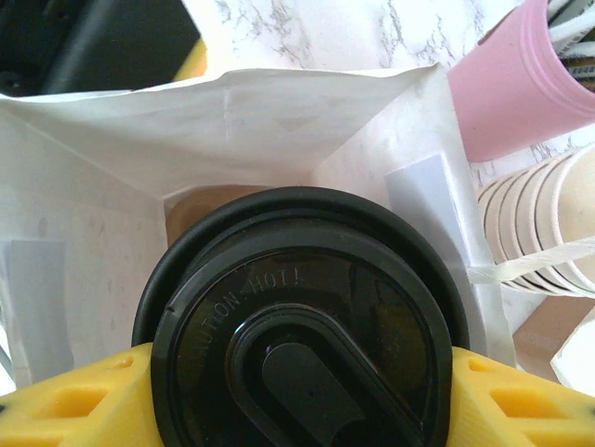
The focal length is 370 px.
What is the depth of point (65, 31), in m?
0.111
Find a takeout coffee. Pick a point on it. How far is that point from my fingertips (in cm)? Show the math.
Where the fingertips would meet: at (299, 366), depth ≈ 9.3 cm
Takeout coffee: at (297, 345), depth ≈ 8.1 cm
Ahead = object depth - fingertip depth = 8.1 - 9.3 = -1.2 cm
Right of the fingertips ≈ 0.0 cm
Down from the fingertips ≈ -0.9 cm
Distance = sqrt(ahead^2 + right^2 + down^2) = sqrt((-1.2)^2 + 0.0^2 + (-0.9)^2) = 1.5 cm
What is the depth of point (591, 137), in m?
0.412
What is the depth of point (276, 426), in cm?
8.2
